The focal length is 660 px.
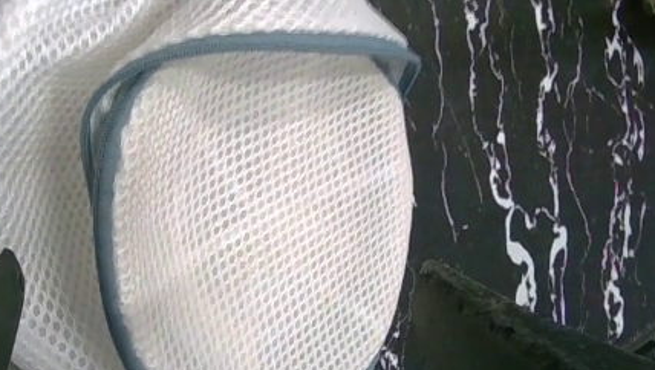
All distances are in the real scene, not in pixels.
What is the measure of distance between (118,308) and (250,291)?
0.203 feet

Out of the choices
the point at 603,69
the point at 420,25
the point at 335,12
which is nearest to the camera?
the point at 335,12

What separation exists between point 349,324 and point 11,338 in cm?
15.2

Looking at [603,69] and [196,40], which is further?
[603,69]

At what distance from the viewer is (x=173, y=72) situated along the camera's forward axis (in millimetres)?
190

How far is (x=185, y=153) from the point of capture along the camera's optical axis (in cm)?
21.2

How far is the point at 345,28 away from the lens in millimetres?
210

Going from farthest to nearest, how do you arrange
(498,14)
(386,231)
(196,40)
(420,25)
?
(498,14), (420,25), (386,231), (196,40)

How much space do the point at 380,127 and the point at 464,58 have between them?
0.114 metres

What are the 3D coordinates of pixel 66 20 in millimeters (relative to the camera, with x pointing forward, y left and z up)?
(173, 72, 45)

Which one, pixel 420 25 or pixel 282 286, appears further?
pixel 420 25

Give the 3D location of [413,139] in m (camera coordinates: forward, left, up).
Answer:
(0.342, -0.041, 0.023)

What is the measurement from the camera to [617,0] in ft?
1.557

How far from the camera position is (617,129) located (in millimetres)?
482

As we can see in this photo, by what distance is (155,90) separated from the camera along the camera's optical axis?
0.607 feet

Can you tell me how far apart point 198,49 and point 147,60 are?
0.014 meters

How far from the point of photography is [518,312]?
0.112 m

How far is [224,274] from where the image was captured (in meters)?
0.225

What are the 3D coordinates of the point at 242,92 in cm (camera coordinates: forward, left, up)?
(22.8, 3.0, 3.2)

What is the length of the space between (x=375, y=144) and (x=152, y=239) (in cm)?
11.0

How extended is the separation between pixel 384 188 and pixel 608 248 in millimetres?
266

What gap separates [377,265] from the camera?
27.6cm

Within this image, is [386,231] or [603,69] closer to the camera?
[386,231]
